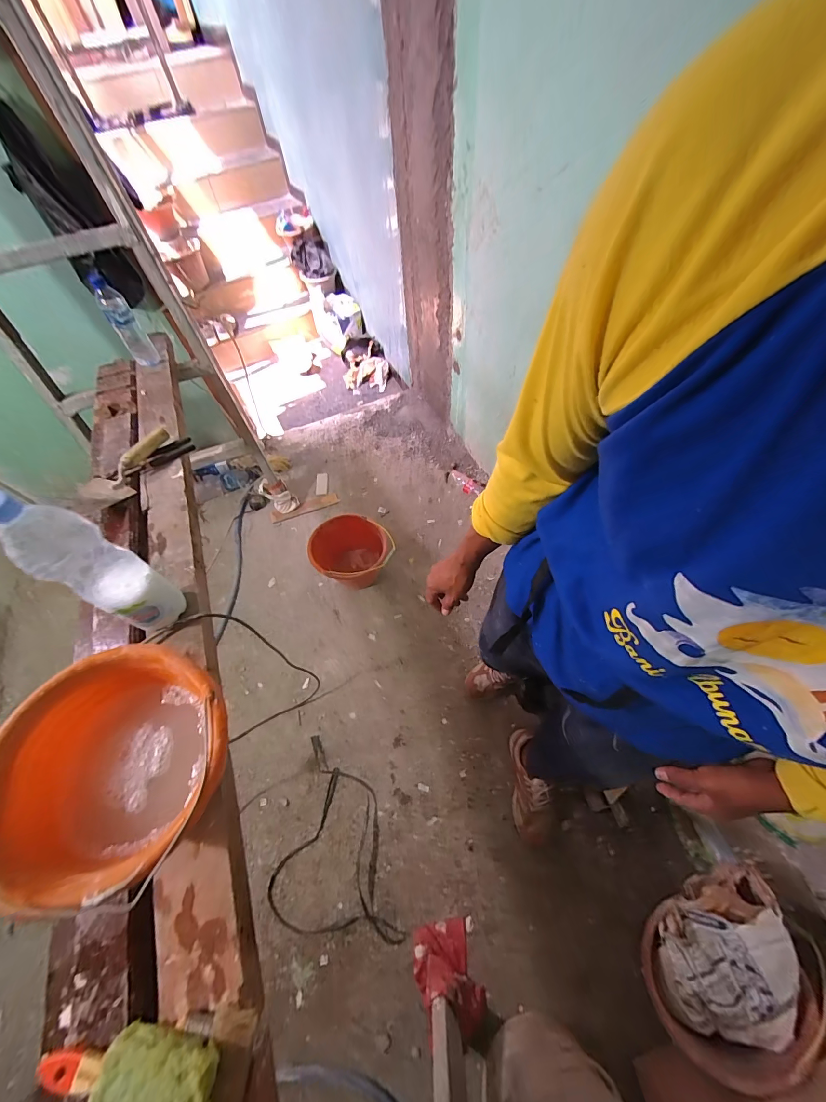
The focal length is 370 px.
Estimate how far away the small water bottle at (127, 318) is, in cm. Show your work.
Edges: (90, 271), (154, 366)
Real size ≈ 32.9 cm
Size in the image = √((154 − 90)² + (366 − 271)²) = 115 px
Distance from the camera = focal length × real size / size in the image = 370 × 32.9 / 115 = 105.9 cm
